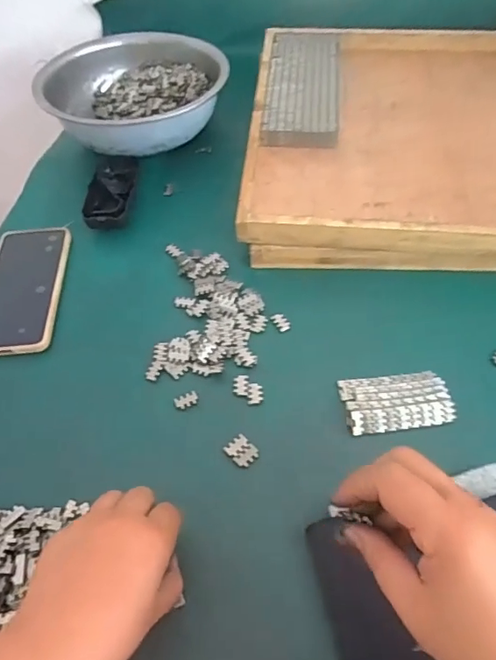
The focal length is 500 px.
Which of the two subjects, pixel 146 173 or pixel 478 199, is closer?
pixel 478 199

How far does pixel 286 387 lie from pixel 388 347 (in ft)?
0.346

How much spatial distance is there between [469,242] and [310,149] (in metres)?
0.212

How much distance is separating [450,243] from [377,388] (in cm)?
16.0

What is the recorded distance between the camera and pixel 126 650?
283 mm

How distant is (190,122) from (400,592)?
0.533 meters

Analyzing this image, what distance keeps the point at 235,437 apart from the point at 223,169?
36.0cm

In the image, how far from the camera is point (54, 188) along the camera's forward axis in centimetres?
62.2

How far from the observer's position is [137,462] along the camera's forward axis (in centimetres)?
41.1

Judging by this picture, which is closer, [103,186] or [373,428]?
[373,428]

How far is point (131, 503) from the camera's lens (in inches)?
13.05

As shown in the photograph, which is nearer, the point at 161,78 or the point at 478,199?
the point at 478,199

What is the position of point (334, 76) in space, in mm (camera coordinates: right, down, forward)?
(108, -318, 629)

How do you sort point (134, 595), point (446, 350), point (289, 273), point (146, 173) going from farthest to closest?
1. point (146, 173)
2. point (289, 273)
3. point (446, 350)
4. point (134, 595)

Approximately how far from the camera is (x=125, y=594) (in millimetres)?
286

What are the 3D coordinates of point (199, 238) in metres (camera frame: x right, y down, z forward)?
(-0.054, -0.102, 0.559)

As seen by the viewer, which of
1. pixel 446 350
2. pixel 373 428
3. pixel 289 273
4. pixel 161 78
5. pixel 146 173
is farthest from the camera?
pixel 161 78

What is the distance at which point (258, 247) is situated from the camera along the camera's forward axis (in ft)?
1.664

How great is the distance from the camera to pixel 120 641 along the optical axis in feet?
0.914

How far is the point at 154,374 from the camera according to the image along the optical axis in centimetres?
45.6

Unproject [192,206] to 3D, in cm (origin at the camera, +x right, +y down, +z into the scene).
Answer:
(-6.6, -14.7, 59.4)

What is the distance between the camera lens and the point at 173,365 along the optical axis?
0.459 metres

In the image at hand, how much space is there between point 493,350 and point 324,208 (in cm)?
21.3
